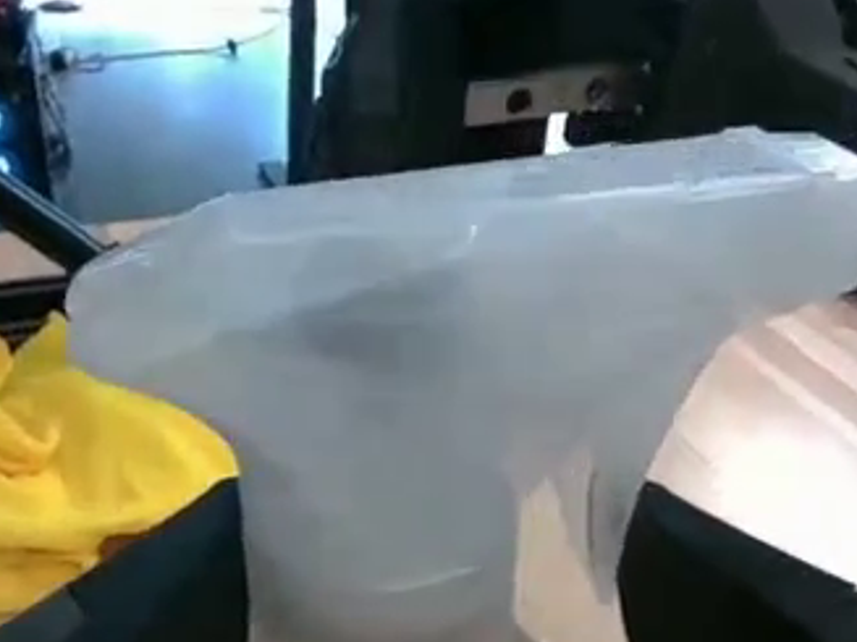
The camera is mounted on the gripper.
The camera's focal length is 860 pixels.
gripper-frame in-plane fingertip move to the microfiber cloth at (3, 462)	Left: 6.7 inches and down: 4.2 inches
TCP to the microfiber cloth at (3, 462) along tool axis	9.3 inches
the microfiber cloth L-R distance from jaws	Left: 6.7 inches
